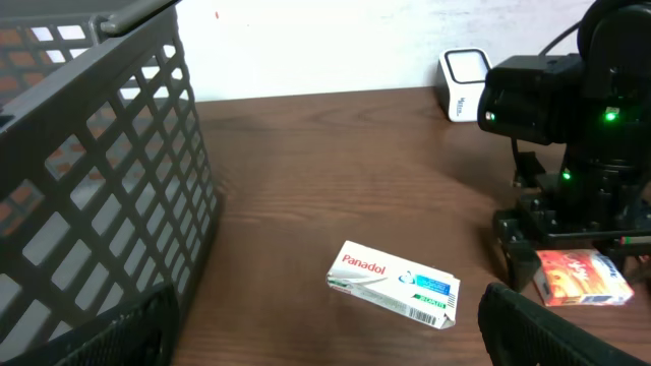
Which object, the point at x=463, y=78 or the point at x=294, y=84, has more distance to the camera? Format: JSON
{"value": "point at x=294, y=84"}
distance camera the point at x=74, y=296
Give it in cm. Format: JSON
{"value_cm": 17.8}
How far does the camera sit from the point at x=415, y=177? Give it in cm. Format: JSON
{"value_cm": 48.0}
